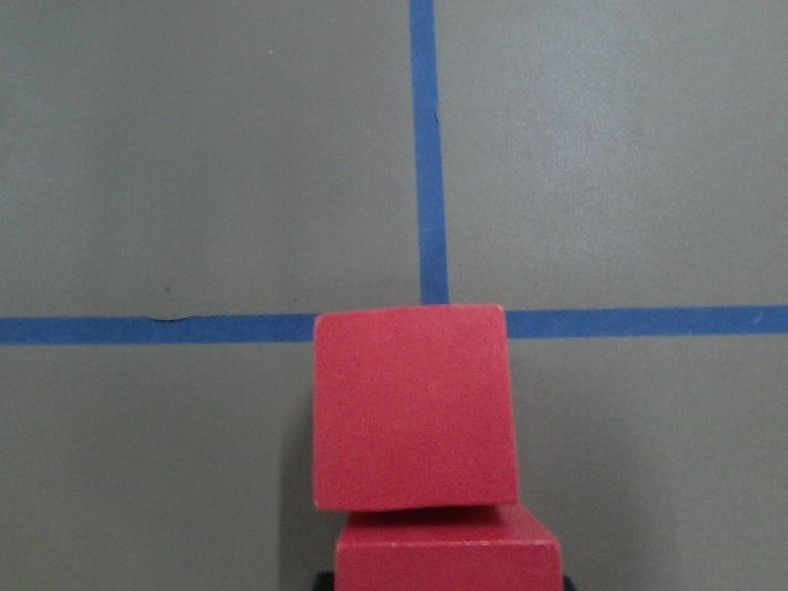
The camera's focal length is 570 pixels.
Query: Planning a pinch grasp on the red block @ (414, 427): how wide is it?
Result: Approximately 5.0 cm.
